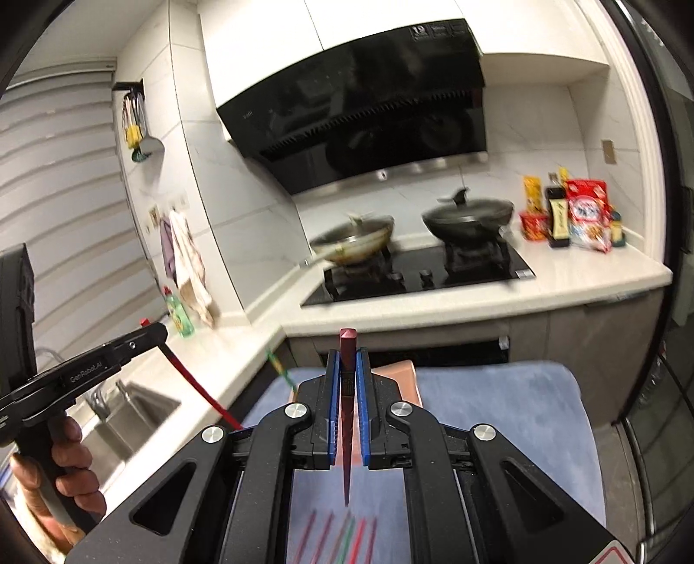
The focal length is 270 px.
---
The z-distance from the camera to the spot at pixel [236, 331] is 870 millimeters.
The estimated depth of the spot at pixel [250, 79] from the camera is 670 millimeters.
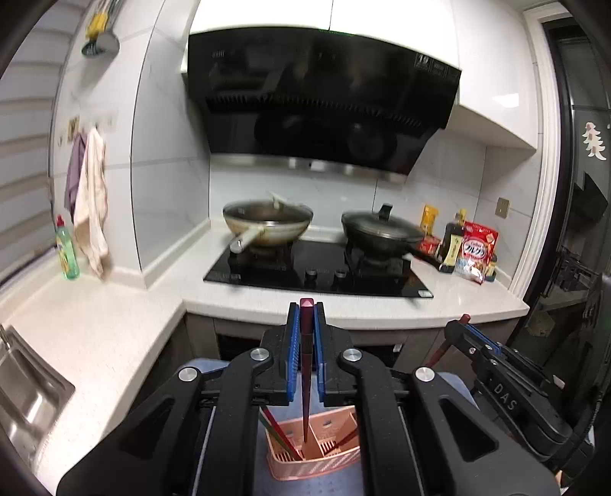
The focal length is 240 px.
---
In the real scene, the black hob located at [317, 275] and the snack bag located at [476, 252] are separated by 720 millimeters, point to point.
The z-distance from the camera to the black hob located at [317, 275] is 785 millimeters.
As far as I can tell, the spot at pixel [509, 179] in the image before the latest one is 929 millimeters from the camera.
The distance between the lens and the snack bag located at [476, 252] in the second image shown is 843 millimeters.
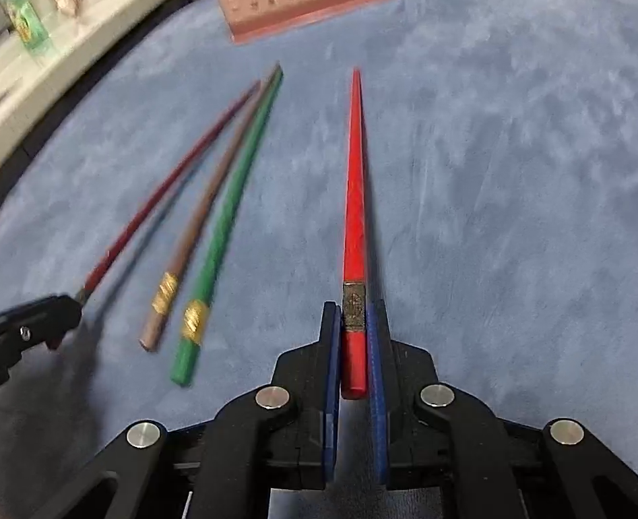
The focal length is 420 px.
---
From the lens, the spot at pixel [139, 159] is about 294 millimeters away.
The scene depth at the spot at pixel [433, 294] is 161 millimeters.
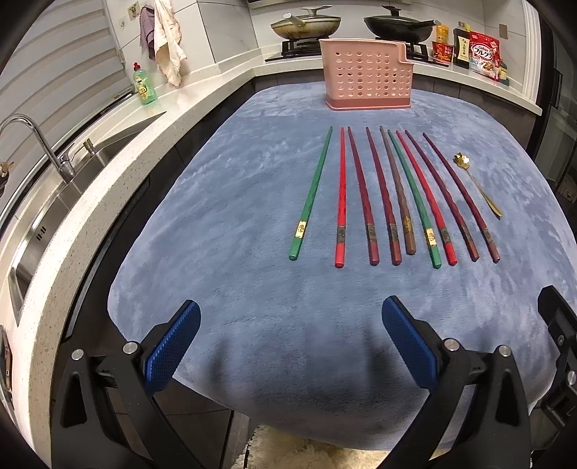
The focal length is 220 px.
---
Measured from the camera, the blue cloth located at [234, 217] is 233 millimeters away.
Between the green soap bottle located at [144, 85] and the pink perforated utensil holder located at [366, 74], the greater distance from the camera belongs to the green soap bottle.
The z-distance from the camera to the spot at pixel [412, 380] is 113 millimeters.
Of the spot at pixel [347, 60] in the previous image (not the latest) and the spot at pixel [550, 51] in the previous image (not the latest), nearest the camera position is the spot at pixel [550, 51] in the previous image (not the latest).
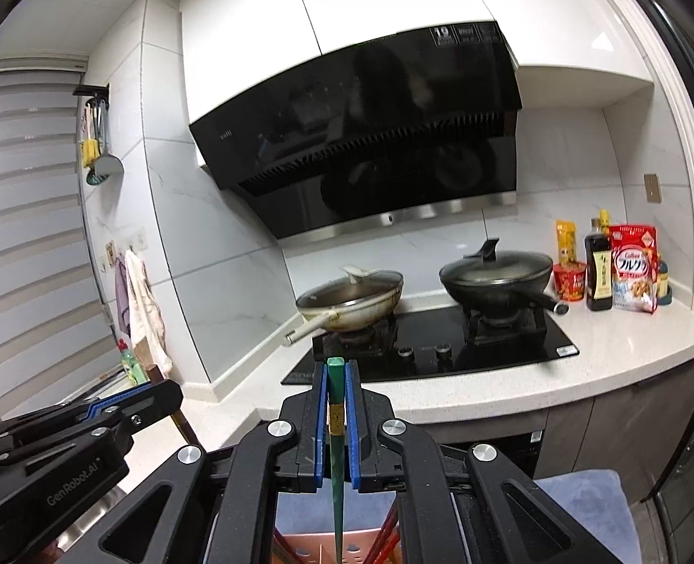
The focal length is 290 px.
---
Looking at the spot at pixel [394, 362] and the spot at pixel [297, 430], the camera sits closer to the spot at pixel [297, 430].
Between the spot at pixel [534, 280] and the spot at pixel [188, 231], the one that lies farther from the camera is the spot at pixel [188, 231].
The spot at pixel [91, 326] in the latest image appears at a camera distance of 720 millimeters.
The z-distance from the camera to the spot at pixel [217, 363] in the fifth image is 735 millimeters.
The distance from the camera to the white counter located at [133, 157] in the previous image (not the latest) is 276 millimeters.
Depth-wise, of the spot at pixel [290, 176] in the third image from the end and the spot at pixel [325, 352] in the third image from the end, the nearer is the spot at pixel [325, 352] in the third image from the end.
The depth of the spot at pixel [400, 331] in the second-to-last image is 89 millimeters.
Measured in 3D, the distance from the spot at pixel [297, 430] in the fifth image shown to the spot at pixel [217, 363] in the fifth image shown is 765 millimeters.
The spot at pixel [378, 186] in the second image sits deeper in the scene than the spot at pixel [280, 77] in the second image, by 477 millimeters.
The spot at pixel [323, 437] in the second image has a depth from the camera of 288 millimeters.
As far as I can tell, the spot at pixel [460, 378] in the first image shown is 501 millimeters from the camera.
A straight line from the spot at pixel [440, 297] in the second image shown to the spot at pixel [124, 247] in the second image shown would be 1024 millimeters long.
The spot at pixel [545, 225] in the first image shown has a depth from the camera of 802 millimeters.
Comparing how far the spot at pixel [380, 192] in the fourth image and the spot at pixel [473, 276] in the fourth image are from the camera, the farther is the spot at pixel [380, 192] in the fourth image.
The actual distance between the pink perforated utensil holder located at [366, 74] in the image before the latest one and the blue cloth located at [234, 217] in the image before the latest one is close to 349 millimeters.
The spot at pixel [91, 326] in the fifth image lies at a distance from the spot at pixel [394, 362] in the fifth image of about 1015 millimeters.
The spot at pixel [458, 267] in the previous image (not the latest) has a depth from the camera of 156 millimeters.
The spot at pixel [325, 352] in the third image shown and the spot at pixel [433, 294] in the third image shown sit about 79 millimeters from each other.
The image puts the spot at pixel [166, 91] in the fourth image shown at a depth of 717 millimeters.
